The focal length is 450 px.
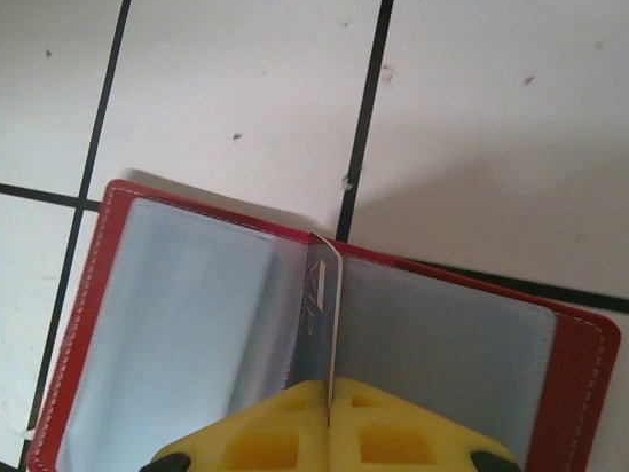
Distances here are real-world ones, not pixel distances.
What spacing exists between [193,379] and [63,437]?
0.187 feet

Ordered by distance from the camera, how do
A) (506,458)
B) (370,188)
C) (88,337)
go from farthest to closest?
(88,337) → (370,188) → (506,458)

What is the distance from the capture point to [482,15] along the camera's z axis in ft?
0.43

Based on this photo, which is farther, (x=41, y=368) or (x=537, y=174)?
(x=41, y=368)

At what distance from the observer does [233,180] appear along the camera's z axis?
14.9 cm

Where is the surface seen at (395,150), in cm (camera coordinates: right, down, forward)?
(2.4, -2.5, 13.4)

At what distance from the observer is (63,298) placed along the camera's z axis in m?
0.16

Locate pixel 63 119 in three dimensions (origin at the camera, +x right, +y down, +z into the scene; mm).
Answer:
(-96, -45, 173)

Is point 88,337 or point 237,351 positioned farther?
point 88,337

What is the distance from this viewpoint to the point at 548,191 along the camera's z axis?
0.396 feet

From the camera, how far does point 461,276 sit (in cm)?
12.4

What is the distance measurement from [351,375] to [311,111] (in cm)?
8.1

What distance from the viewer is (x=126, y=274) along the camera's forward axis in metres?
0.14

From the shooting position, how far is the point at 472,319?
0.389ft

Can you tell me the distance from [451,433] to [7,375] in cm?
17.0

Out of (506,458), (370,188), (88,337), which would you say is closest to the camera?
(506,458)

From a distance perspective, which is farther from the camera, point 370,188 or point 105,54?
point 105,54

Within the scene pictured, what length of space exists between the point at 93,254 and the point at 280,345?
0.07 m

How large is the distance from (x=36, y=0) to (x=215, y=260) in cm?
14.2

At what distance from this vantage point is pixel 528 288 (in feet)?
0.39

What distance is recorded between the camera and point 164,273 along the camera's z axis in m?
0.14

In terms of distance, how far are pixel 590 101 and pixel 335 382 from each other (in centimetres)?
10.1

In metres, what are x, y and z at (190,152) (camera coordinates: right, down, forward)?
(-0.042, -0.028, 0.155)
